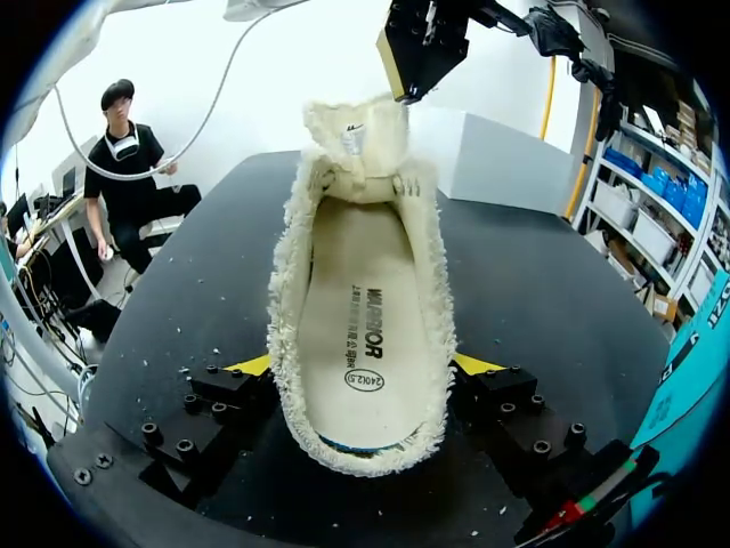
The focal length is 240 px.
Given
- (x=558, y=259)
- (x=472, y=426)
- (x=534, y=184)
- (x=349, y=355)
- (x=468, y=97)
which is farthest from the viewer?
(x=468, y=97)

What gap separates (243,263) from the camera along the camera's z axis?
191 mm

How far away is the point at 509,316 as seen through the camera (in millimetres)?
166

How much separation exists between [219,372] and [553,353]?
0.21m

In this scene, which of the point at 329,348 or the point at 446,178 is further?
the point at 446,178

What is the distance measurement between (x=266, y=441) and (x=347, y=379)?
0.06m

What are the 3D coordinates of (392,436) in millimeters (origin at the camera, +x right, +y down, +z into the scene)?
(10, 65, 79)

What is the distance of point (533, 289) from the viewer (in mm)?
195

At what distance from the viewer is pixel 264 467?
79mm

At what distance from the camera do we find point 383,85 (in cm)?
108.8

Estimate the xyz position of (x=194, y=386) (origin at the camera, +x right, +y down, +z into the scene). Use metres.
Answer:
(-0.063, 0.042, 0.064)

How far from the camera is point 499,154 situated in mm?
310

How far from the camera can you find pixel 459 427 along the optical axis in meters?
0.10

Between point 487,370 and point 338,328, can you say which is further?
point 338,328

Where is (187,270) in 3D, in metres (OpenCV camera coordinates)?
(-0.165, -0.001, 0.178)

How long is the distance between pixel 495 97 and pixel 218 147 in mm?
1818

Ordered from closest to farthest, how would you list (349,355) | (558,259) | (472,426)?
(472,426), (349,355), (558,259)

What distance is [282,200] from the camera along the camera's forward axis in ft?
0.97

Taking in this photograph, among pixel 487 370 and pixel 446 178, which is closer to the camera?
pixel 487 370

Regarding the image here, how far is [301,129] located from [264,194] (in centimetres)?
115.8

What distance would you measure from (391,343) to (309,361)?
4.0 cm

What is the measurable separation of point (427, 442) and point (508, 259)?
220 mm

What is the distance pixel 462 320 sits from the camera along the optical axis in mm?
163
